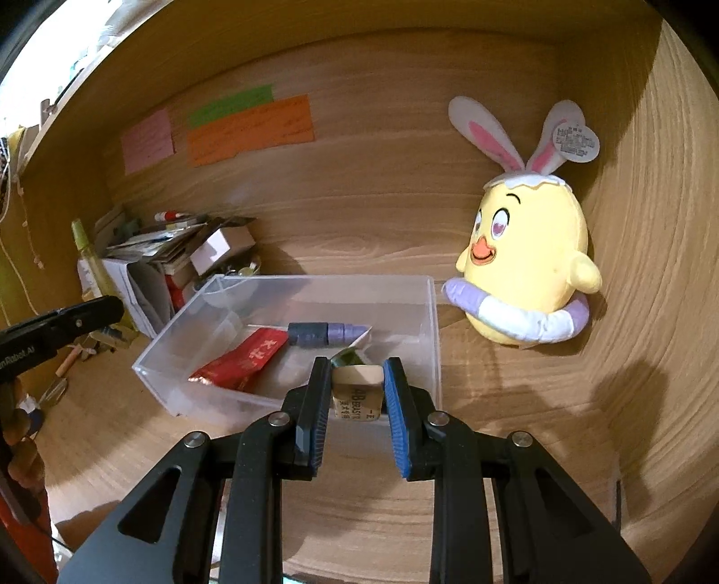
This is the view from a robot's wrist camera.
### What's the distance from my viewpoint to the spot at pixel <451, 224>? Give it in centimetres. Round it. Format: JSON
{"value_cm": 34}

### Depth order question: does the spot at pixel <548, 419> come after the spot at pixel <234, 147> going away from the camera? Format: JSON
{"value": false}

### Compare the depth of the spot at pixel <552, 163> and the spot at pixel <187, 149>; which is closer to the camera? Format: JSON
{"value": "spot at pixel <552, 163>"}

